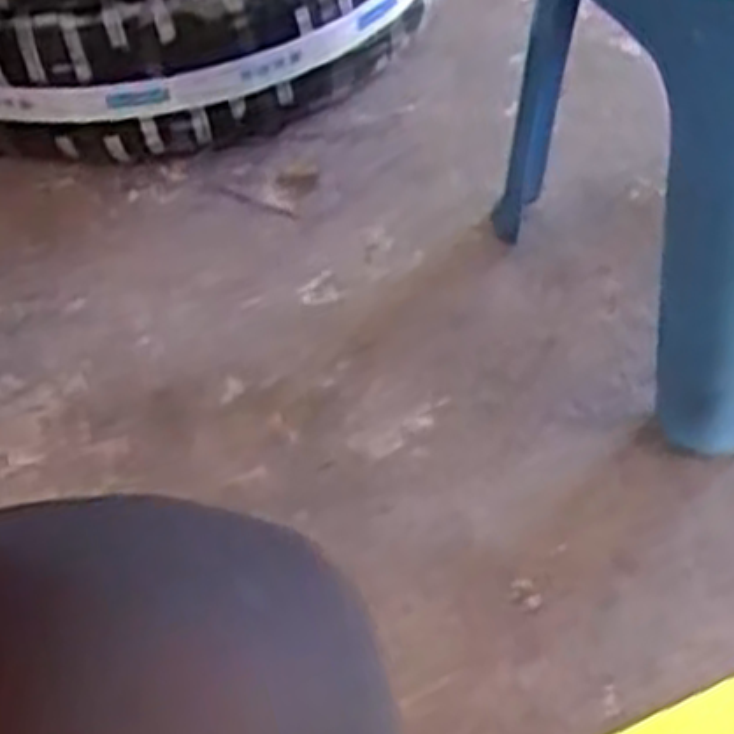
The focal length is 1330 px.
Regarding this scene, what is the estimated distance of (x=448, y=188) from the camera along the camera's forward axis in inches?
43.55

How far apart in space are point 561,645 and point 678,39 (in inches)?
14.36

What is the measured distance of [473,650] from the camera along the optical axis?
0.80 meters

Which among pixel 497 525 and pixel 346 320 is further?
pixel 346 320

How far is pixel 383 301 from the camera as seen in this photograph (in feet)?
3.37

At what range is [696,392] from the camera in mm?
872

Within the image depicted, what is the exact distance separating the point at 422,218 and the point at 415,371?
6.75 inches

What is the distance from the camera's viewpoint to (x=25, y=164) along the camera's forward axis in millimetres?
1188

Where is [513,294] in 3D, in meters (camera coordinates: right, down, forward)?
(0.112, -0.056, 1.010)

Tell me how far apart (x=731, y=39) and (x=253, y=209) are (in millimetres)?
472

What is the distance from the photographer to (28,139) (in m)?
1.17

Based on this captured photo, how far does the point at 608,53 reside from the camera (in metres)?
1.28

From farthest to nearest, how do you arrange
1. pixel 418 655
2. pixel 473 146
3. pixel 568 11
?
pixel 473 146
pixel 568 11
pixel 418 655

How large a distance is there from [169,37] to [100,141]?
125 mm

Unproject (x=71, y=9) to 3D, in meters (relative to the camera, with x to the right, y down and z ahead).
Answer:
(-0.225, -0.273, 1.034)

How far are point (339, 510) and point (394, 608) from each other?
0.09m

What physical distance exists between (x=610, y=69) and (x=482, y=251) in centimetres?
33.1

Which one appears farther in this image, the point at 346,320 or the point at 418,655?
the point at 346,320

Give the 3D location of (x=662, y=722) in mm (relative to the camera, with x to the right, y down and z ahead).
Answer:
(122, 147, 545)

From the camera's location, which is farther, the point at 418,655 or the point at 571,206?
the point at 571,206

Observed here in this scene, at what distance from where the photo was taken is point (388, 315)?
1.01m

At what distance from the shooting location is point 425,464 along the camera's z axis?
922 mm

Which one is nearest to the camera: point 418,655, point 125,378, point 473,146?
point 418,655
